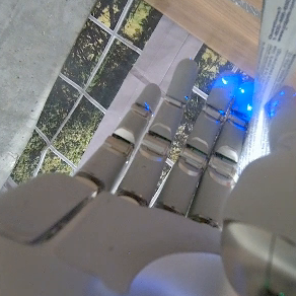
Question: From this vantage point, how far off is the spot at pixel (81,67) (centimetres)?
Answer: 79.3cm.

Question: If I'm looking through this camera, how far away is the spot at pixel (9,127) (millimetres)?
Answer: 827mm.

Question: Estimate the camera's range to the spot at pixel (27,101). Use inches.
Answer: 32.3in.

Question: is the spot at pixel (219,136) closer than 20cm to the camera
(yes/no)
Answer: Yes.

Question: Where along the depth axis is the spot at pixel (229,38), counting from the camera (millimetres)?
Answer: 469mm.

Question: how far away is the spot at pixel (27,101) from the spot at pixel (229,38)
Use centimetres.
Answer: 66.4cm.

